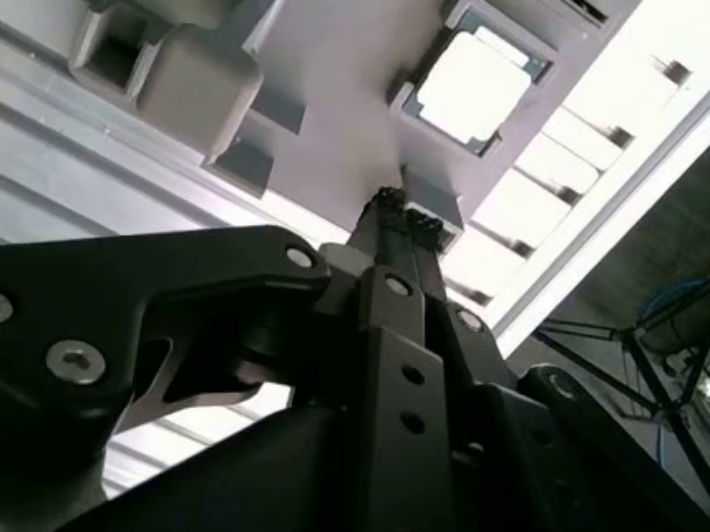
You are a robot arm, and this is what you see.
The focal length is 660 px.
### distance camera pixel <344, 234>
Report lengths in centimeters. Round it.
approximately 38 cm

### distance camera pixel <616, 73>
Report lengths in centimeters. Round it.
approximately 33 cm

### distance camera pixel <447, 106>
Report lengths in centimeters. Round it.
approximately 32 cm

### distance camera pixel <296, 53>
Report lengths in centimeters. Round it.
approximately 32 cm

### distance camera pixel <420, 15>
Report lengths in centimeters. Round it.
approximately 31 cm

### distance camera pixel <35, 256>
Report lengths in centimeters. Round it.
approximately 8 cm

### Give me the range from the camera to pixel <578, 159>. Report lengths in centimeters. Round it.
approximately 35 cm

